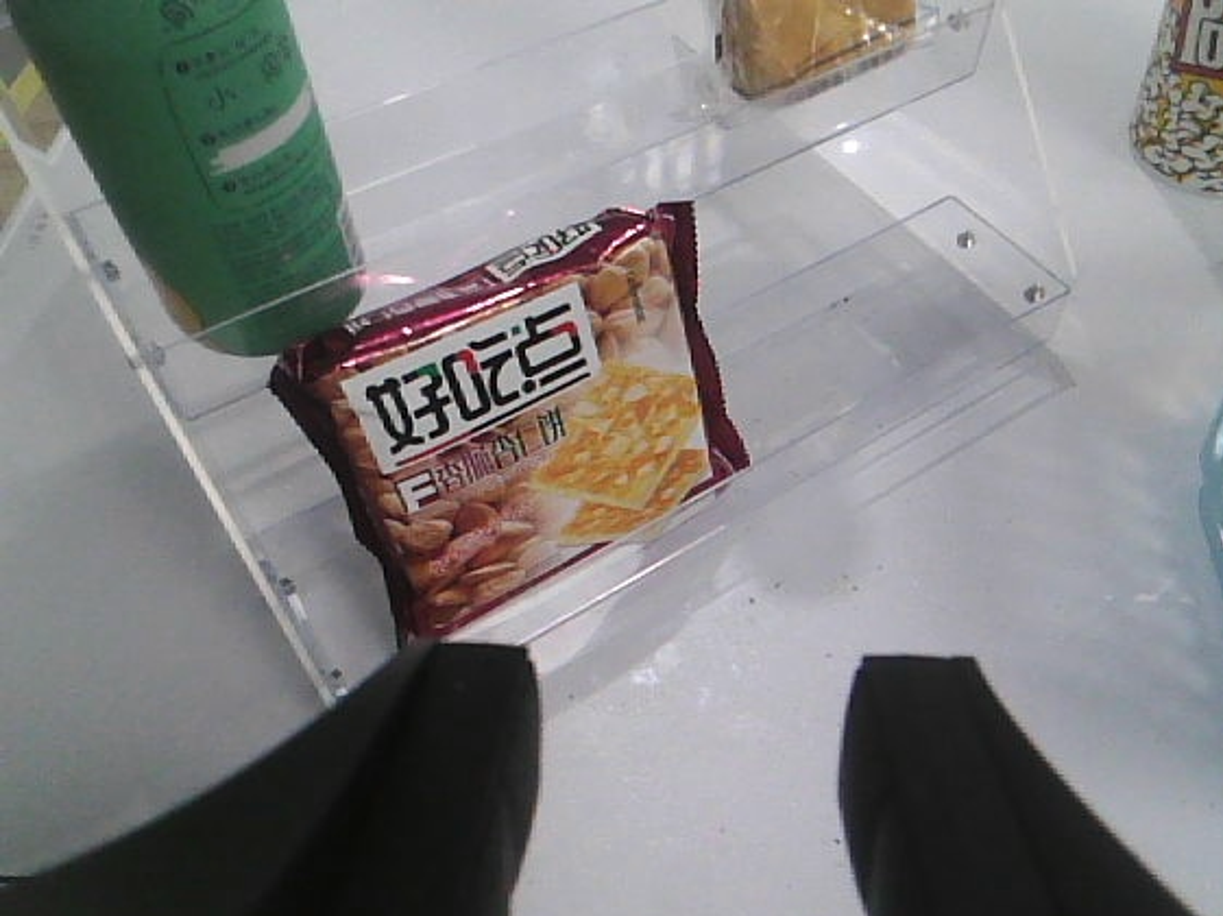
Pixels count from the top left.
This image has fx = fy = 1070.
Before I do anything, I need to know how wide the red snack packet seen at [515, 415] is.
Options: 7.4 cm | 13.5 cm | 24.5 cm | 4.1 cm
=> 13.5 cm
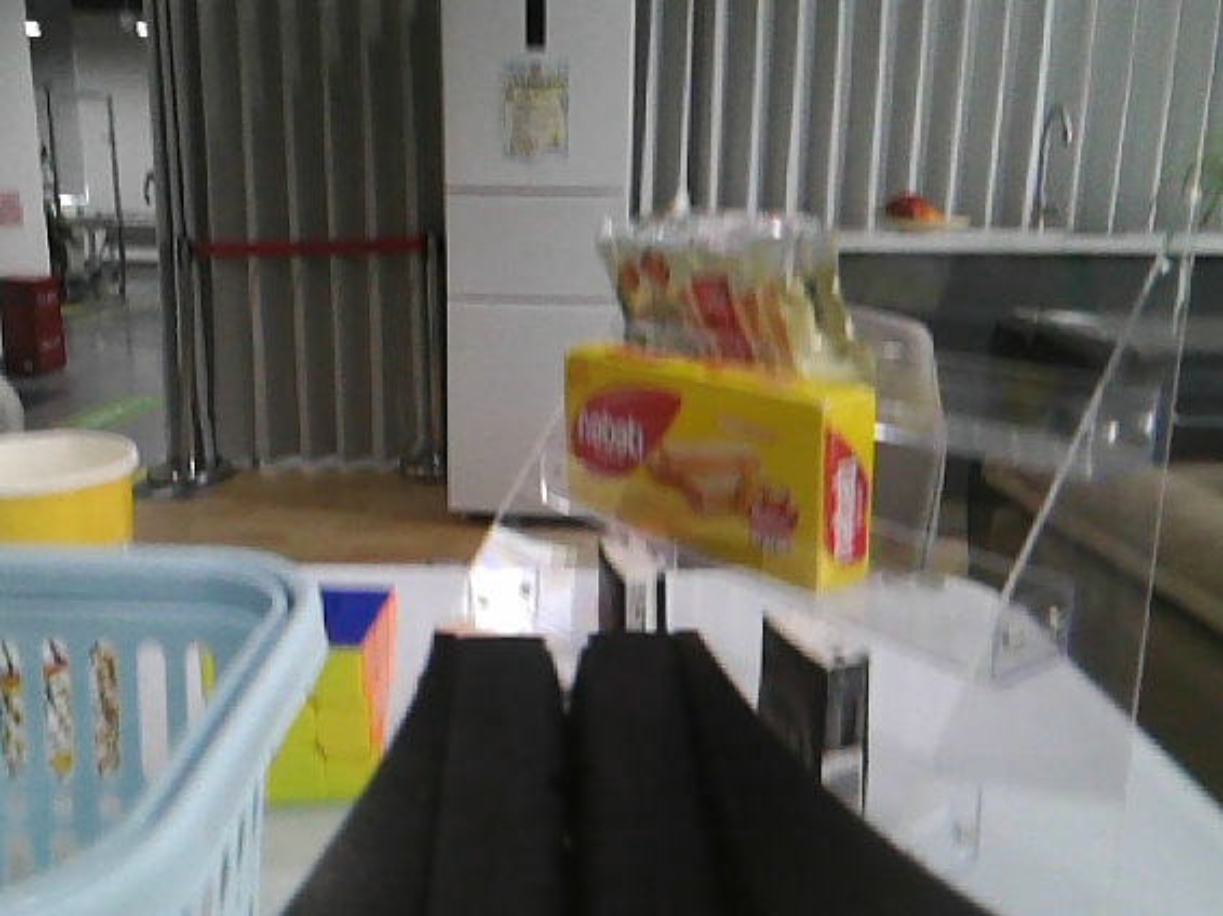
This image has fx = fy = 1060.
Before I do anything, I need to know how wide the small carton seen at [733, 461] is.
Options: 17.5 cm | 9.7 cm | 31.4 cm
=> 9.7 cm
